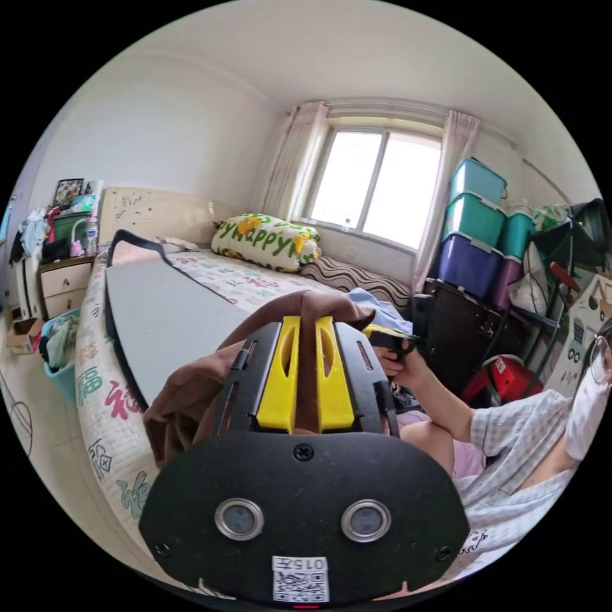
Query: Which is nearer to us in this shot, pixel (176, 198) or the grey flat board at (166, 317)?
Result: the grey flat board at (166, 317)
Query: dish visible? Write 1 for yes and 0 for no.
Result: 0
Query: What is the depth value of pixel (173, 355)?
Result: 38 cm
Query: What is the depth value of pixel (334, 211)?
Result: 221 cm
